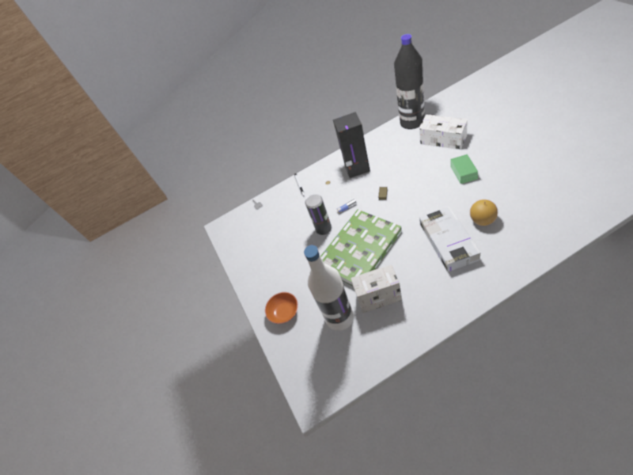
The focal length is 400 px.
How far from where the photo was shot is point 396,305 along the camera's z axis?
1028 mm

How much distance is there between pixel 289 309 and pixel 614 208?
0.891 metres

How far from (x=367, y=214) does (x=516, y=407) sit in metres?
1.105

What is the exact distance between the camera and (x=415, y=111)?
1.357m

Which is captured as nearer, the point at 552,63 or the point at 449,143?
the point at 449,143

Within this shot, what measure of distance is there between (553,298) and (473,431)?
0.729 m

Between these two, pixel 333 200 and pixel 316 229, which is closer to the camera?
pixel 316 229

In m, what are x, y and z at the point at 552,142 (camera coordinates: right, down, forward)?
(0.721, -0.291, 1.227)

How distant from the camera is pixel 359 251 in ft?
3.697

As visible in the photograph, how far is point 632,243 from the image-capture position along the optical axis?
1940mm

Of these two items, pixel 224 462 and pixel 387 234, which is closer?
pixel 387 234

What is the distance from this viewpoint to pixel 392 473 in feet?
5.280

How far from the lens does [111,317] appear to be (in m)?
2.448

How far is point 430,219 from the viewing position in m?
1.117

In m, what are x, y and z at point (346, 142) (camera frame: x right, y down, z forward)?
(0.091, -0.291, 1.228)

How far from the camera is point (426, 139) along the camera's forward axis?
1334 mm

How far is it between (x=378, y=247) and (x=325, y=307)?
0.279 metres
